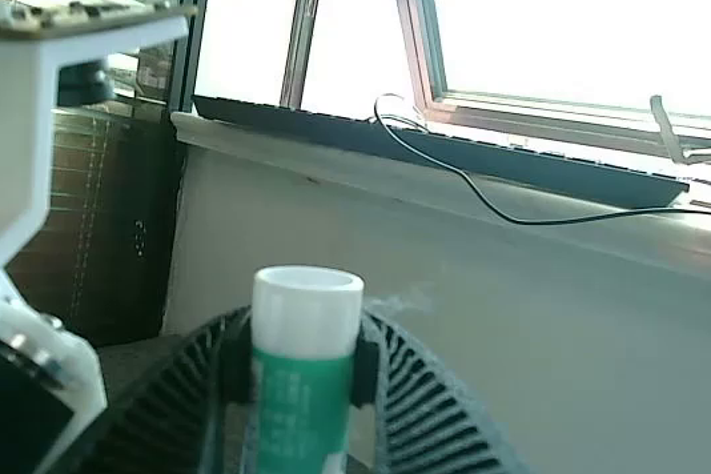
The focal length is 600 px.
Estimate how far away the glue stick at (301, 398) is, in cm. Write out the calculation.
Actual span ≈ 1.9 cm
Edge pixels: (254, 395), (349, 402)
Span in pixels = √((349 - 254)² + (402 - 395)²) = 95 px
Distance from the camera = focal length · actual span / span in pixels = 600 · 1.9 / 95 = 12.0 cm
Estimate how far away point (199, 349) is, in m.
0.111
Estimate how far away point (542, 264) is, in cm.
42.1
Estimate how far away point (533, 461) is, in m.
0.430
